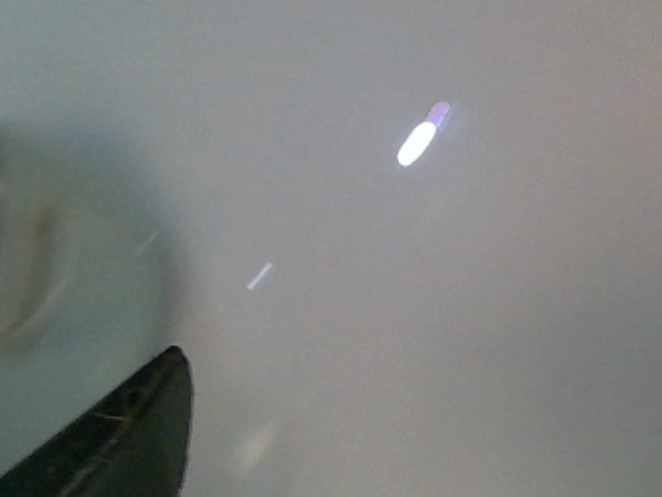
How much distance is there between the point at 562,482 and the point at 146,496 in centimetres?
30.9

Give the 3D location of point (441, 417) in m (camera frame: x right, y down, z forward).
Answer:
(0.056, 0.085, 0.398)

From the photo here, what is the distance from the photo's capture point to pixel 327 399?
1.420ft

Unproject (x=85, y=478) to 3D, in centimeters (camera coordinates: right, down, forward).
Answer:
(-2.3, 2.2, 8.0)

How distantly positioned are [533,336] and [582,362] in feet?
0.093

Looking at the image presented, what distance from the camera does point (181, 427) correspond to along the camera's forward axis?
102 millimetres

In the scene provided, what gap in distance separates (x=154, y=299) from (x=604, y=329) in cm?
27.8

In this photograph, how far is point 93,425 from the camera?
0.088m

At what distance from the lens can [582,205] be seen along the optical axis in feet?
1.329

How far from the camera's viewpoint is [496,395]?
15.23 inches

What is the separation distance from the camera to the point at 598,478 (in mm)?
353

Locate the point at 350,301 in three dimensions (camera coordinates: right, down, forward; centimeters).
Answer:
(1.2, 3.0, 44.9)

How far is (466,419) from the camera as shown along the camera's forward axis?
1.282 ft

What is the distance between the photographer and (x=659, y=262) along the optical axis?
0.375m

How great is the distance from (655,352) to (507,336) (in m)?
0.073

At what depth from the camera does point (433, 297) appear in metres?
0.424
